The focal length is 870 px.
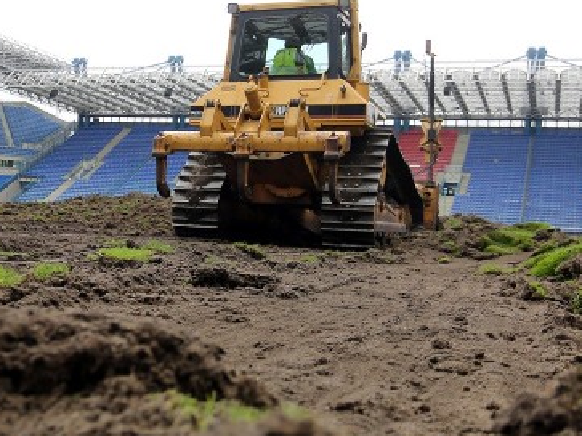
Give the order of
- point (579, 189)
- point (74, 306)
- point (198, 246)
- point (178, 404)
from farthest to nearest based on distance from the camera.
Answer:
1. point (579, 189)
2. point (198, 246)
3. point (74, 306)
4. point (178, 404)

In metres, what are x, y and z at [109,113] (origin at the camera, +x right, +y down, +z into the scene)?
(-11.90, -6.93, 56.04)

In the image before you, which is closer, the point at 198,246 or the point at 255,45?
the point at 198,246

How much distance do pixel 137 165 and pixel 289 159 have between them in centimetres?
3762

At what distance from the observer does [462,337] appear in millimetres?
5897

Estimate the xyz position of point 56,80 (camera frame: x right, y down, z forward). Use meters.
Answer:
(-13.16, -7.75, 47.55)

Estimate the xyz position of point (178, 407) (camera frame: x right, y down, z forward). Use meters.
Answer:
(-0.34, 0.57, 2.61)

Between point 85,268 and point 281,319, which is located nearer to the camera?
point 281,319

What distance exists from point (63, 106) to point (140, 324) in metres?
54.1

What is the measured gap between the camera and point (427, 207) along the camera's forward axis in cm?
1752

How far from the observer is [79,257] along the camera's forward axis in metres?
8.57

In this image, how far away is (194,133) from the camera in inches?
469

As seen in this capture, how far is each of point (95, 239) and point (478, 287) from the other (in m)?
4.91

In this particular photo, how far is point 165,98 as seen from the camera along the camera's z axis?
4961 centimetres

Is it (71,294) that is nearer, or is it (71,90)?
(71,294)

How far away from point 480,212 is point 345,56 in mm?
31522

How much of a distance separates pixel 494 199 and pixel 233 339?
40918 millimetres

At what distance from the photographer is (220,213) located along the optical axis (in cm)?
1264

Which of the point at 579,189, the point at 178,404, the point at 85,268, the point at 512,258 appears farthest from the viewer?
the point at 579,189

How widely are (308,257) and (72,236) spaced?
336 centimetres

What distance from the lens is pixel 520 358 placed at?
537 centimetres

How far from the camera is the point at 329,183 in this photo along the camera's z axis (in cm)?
1165

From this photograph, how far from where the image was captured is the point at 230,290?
24.1ft
